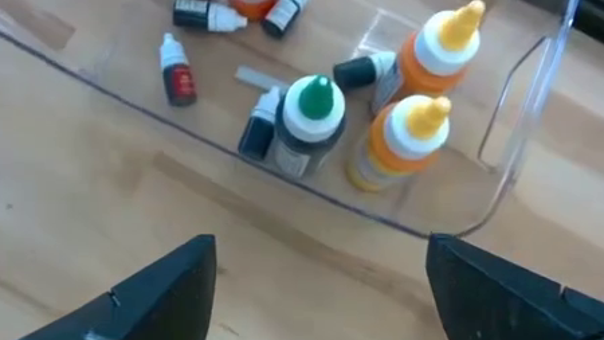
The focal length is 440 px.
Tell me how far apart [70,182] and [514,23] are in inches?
13.00

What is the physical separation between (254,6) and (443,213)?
186mm

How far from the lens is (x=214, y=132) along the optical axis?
0.954ft

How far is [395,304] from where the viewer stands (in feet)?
0.913

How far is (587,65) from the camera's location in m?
0.324

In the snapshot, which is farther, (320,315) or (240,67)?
(240,67)

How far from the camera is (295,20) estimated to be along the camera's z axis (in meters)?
0.312

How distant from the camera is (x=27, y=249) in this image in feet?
0.873

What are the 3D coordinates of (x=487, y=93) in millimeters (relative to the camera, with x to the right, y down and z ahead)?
(131, -54, 313)

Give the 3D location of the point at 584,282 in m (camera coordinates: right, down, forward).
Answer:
(0.189, 0.075, 0.291)

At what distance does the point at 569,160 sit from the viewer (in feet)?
1.011

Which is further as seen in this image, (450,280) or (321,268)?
(321,268)

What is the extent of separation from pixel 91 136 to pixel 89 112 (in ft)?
0.055

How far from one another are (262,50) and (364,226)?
5.47 inches

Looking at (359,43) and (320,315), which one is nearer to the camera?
(320,315)

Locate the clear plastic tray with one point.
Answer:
(473, 219)

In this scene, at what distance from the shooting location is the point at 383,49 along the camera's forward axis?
0.312 m

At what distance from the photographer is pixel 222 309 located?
0.882 feet
